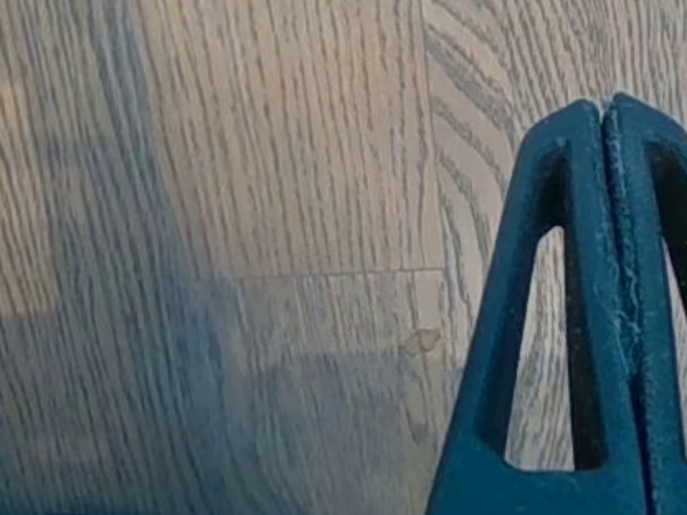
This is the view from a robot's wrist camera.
<question>For this image, determine the depth of the surface at column 66, row 314. Give it in centimeters.</question>
<answer>54.1</answer>
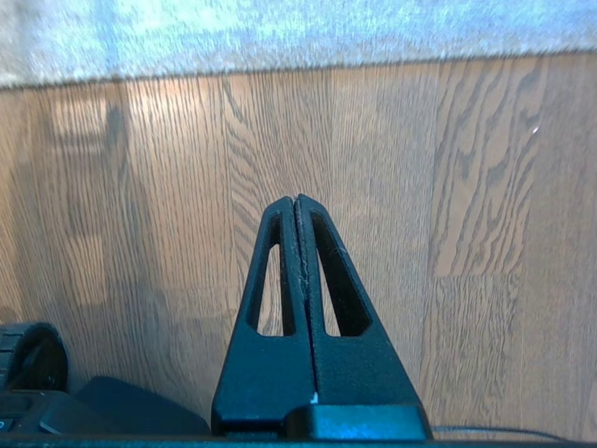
<question>For this image, determine the depth of the wheel seen at column 15, row 354. Give it in centimeters.</question>
<answer>42.6</answer>
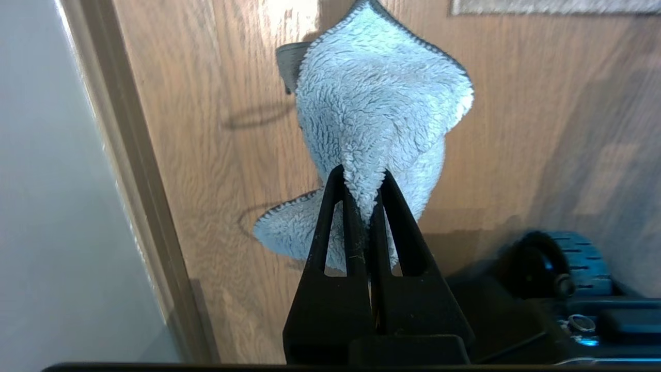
<question>For this image, determine the depth of the pale grey fluffy cloth seen at column 377, row 98. Give it in centimeters.</question>
<answer>11.8</answer>
